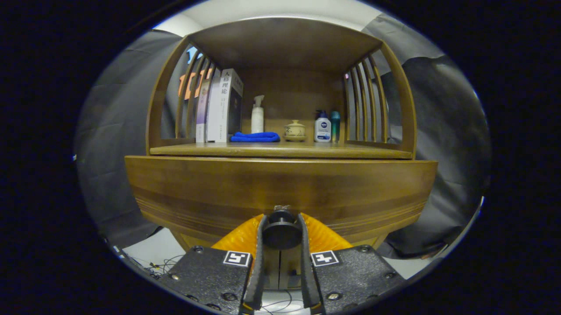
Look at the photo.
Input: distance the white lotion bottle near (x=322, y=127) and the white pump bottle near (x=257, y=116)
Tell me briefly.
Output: Around 0.240 metres, point to point.
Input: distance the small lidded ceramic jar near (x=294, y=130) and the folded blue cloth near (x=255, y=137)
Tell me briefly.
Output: Around 0.138 metres, point to point.
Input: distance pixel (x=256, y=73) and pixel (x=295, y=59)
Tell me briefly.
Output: Around 0.180 metres, point to point.
